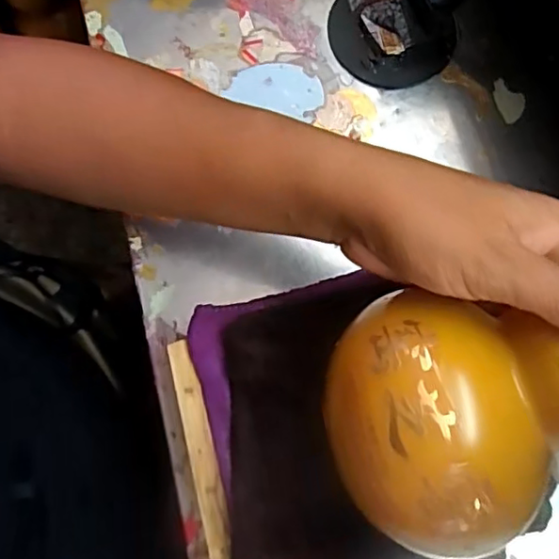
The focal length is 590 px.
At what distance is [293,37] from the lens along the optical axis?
1.294 ft

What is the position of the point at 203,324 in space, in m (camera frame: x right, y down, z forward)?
(-0.038, 0.017, 0.331)

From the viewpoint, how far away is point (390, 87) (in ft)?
1.283

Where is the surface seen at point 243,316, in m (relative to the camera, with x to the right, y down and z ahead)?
(-0.017, 0.014, 0.327)

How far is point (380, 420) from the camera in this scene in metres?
0.231

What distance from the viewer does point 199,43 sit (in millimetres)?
393

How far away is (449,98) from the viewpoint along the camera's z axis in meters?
0.393

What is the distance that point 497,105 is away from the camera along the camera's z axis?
388mm

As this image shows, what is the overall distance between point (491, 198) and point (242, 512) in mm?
194

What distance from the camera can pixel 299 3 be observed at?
39.7 cm

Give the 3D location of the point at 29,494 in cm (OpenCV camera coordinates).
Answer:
(-12.5, 10.0, 34.5)

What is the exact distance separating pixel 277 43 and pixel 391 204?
0.229 meters

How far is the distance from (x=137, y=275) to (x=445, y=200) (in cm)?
22.1

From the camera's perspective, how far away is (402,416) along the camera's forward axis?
0.227 m

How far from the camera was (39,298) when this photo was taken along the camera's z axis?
450 mm

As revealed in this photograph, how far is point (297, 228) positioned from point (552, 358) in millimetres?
116
